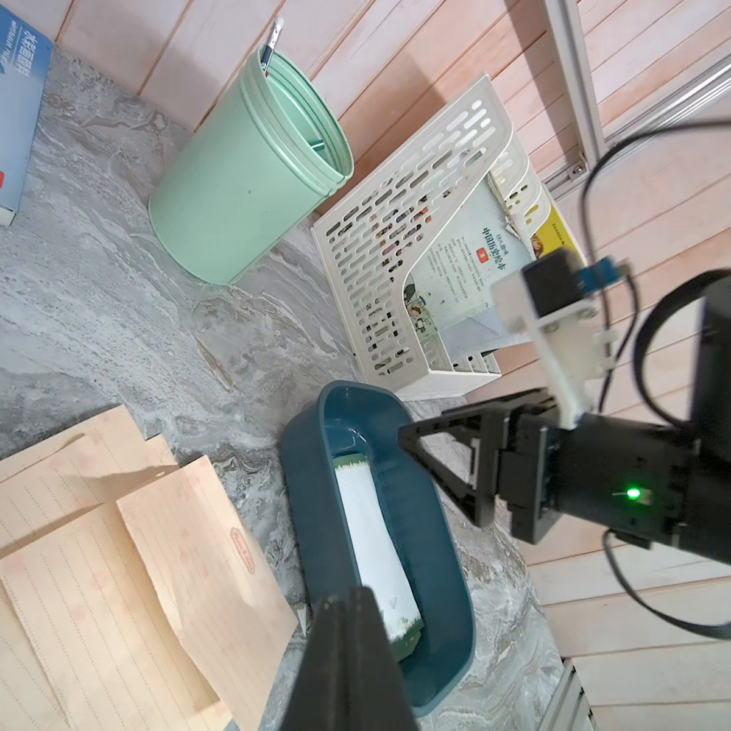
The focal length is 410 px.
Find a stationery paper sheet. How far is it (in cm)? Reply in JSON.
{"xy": [225, 605], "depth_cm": 25.2}
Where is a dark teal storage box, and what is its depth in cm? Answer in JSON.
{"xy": [354, 417], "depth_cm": 44.2}
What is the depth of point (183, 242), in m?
0.350
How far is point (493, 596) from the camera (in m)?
0.566
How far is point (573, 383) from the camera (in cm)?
21.8
